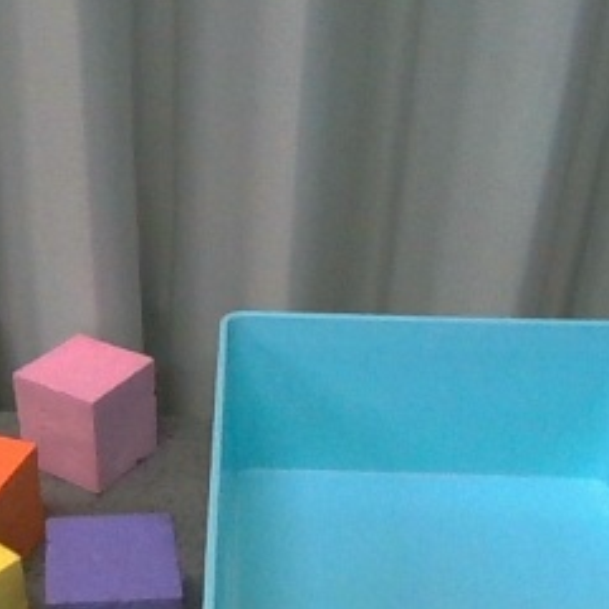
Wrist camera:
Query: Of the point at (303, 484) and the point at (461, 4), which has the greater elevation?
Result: the point at (461, 4)
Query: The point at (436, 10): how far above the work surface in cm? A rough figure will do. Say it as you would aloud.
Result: twenty-five centimetres
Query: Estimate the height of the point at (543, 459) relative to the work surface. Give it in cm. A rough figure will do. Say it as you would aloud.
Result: two centimetres
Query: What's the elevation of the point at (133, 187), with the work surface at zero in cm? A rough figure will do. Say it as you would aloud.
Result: fifteen centimetres
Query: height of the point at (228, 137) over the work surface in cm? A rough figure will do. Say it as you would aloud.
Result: eighteen centimetres
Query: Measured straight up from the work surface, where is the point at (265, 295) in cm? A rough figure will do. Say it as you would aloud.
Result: eight centimetres
